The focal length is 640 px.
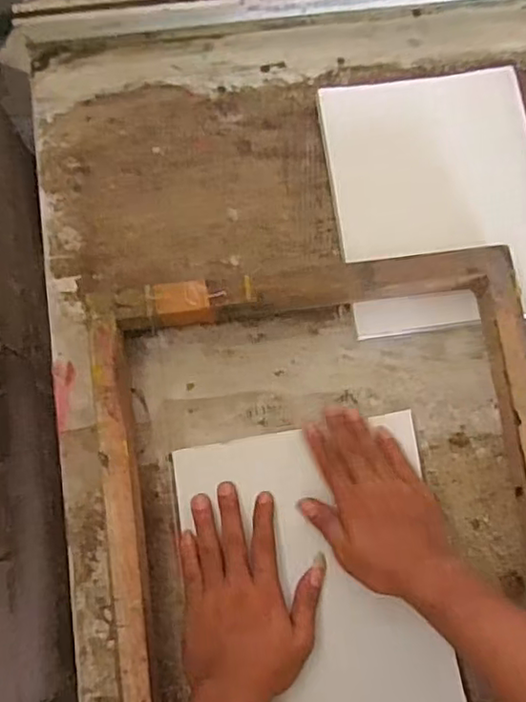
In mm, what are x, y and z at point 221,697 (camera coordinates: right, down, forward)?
(-32, 271, 491)

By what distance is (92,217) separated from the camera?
0.661 m

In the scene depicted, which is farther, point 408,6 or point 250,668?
point 408,6

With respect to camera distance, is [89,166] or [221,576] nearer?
[221,576]

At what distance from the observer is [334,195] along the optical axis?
0.655 metres

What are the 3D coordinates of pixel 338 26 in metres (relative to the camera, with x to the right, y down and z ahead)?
(0.082, -0.349, 0.699)

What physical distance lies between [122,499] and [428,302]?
34.7 cm

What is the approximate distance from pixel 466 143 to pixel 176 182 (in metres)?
0.301

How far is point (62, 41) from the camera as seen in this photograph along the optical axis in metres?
0.694

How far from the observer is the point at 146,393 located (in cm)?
62.1

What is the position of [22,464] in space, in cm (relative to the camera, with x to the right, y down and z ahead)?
(-38.8, 18.5, 104.3)

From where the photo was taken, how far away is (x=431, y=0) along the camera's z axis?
691 millimetres

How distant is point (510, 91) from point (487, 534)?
0.448 m

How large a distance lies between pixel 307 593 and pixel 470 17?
0.619 meters

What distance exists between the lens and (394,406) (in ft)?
2.014

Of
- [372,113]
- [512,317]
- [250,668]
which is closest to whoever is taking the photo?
[250,668]

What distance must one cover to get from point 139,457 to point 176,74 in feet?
1.322

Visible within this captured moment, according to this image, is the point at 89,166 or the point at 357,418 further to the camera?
the point at 89,166

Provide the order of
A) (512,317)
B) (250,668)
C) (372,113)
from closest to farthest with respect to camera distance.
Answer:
(250,668)
(512,317)
(372,113)

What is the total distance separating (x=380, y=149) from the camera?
2.135 ft

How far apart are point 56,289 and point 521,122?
0.499 meters

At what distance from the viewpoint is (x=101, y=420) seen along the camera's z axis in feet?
1.867

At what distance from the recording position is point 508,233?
0.633 meters
